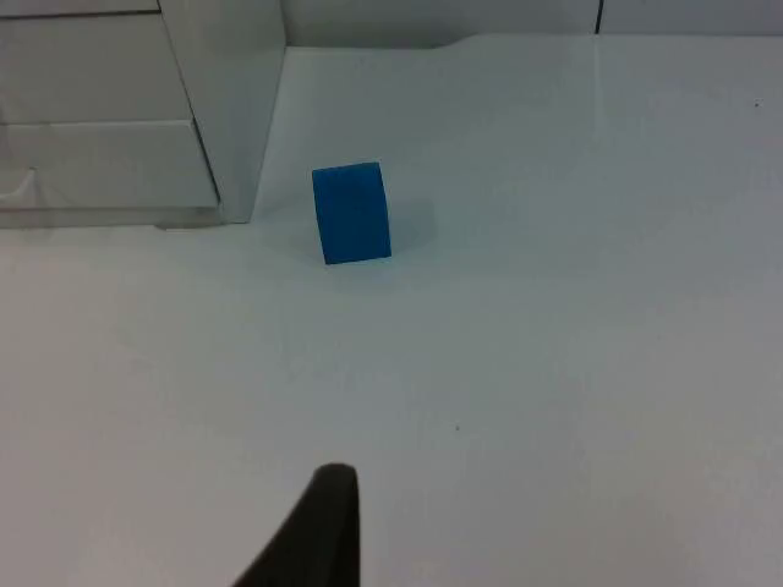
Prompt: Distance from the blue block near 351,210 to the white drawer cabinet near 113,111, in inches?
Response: 6.6 inches

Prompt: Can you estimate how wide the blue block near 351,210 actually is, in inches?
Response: 1.9 inches

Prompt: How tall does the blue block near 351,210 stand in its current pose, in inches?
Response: 2.0 inches

